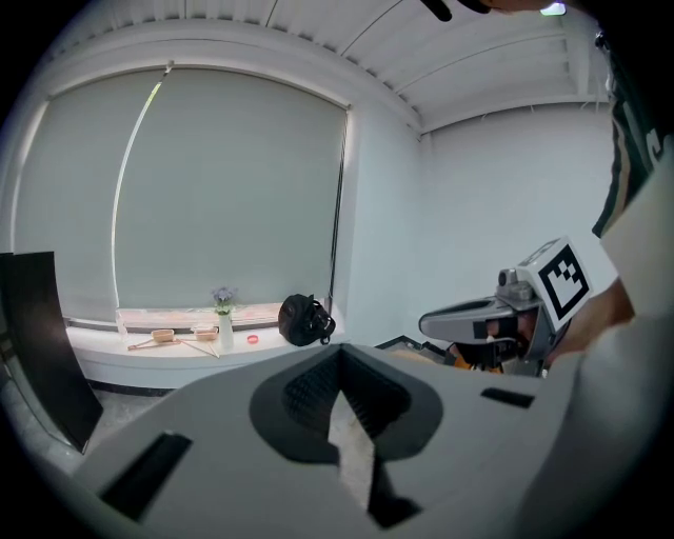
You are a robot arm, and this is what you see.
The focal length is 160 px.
- How far off is the point at (244, 230) from the point at (420, 158), in m?
- about 2.174 m
- How far off is the point at (397, 191) from the point at (272, 182), in m?
- about 1.200 m
- How far off is the point at (226, 360) from the point at (268, 327), in m?
- about 0.450 m
